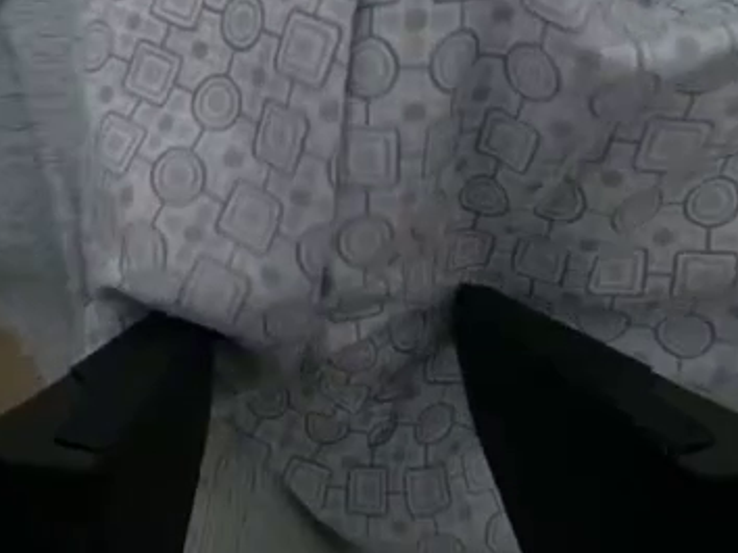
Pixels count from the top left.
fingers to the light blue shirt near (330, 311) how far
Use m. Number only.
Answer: 0.014
